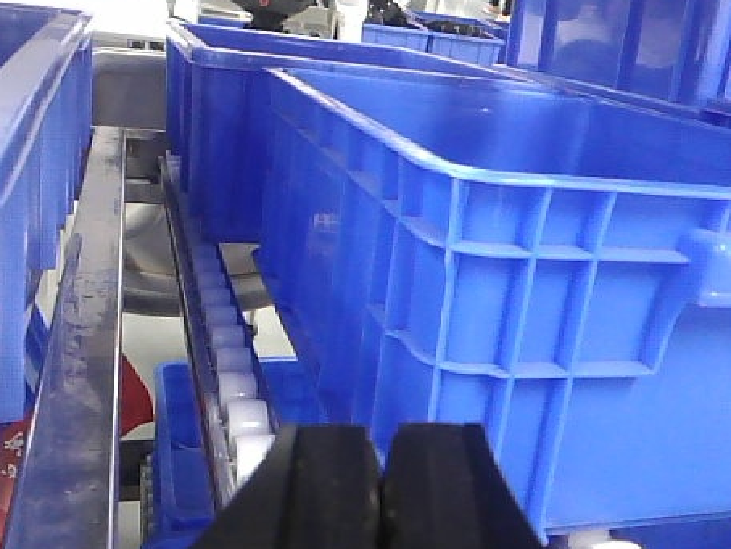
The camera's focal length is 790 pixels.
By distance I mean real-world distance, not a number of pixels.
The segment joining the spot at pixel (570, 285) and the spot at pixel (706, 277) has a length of 5.1 cm.
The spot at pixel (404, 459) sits 10.1 cm from the camera.
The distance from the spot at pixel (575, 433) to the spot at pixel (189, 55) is 48.4 cm.
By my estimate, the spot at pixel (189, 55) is 68.0 cm from the camera.
